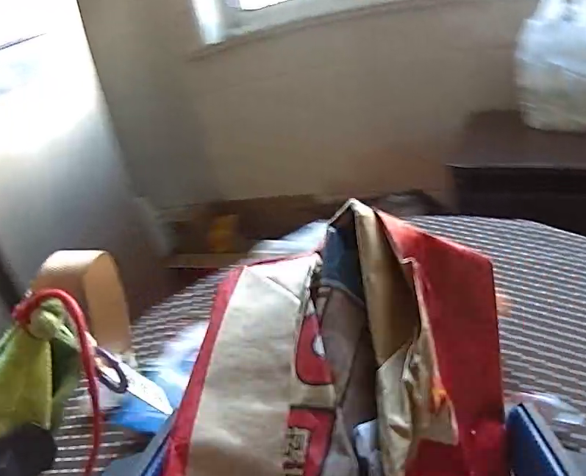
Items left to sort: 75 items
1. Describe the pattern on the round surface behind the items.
It has a pattern of dark and light stripes.
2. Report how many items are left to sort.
There are 75 items left to sort.
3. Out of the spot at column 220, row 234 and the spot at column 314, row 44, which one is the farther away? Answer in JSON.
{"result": "spot at column 220, row 234"}
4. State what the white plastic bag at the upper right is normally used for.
carrying or storing things
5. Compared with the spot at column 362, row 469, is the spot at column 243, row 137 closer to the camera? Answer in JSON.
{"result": false}
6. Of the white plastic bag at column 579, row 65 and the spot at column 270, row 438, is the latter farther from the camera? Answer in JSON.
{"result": false}
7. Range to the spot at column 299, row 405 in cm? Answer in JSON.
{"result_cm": 8.9}
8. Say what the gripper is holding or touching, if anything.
a red and tan paper packet
